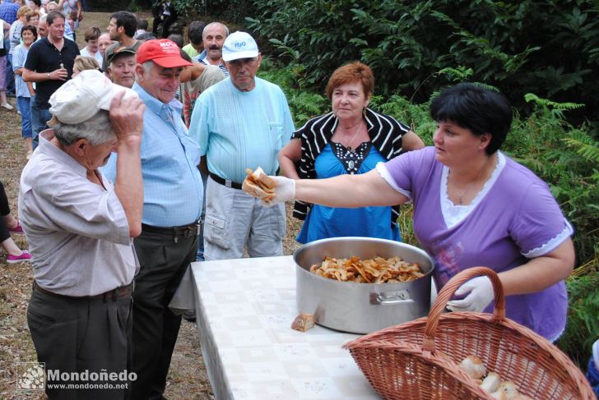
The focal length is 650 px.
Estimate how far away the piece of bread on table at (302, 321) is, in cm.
239.7
